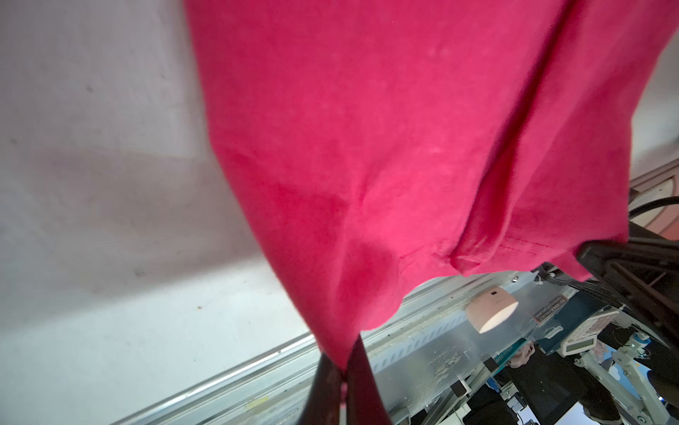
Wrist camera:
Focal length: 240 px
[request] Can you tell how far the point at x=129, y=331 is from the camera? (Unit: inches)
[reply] 3.7 in or so.
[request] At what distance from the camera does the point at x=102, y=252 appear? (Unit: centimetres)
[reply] The point at x=102, y=252 sits about 7.3 cm away.
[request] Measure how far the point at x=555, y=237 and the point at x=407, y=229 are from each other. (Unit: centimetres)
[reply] Looks like 11.1 cm.
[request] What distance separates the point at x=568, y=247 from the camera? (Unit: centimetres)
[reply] I'd say 15.5 cm.
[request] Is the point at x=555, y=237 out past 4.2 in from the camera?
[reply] Yes.
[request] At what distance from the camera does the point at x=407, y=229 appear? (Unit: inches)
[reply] Looks like 4.4 in.
